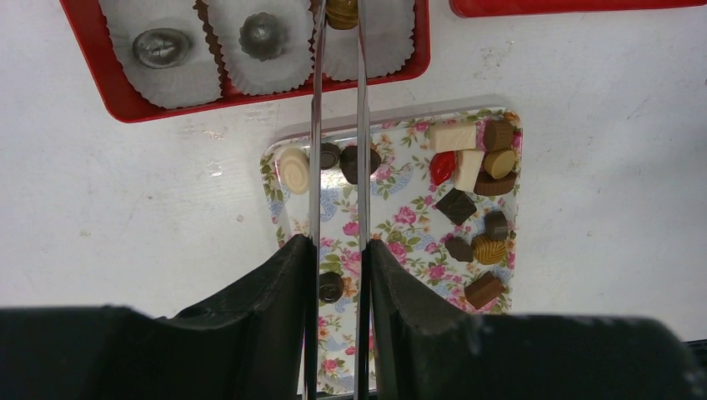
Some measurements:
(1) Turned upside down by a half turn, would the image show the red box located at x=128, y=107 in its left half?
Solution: No
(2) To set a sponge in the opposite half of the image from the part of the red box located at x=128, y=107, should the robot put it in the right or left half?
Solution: Right
